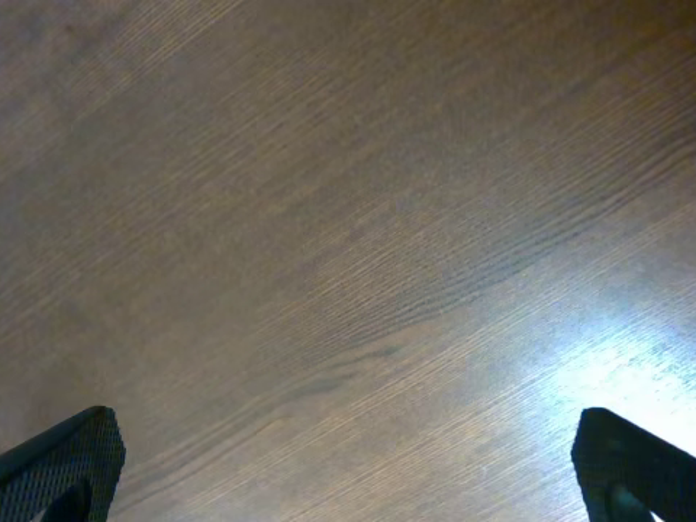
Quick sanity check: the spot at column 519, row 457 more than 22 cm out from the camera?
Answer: Yes
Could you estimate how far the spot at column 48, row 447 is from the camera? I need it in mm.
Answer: Estimated at 73 mm.
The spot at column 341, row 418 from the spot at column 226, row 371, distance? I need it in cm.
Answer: Around 9.6 cm.
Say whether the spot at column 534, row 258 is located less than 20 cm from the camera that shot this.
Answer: No
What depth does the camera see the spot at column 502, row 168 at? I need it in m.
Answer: That's 0.340 m.
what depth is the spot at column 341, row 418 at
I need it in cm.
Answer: Estimated at 36.3 cm.
